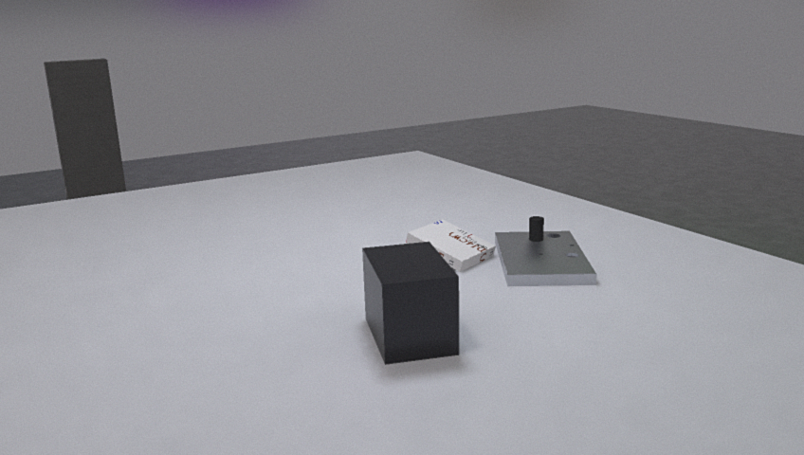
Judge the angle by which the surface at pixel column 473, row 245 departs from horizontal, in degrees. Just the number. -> 14
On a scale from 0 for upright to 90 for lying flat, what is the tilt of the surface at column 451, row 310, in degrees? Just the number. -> 0
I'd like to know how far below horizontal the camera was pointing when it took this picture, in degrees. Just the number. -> 17
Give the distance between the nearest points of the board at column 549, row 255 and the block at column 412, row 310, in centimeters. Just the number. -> 10.7
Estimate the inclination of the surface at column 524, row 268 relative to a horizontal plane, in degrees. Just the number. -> 0
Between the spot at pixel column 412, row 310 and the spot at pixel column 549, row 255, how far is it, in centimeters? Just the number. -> 28.5
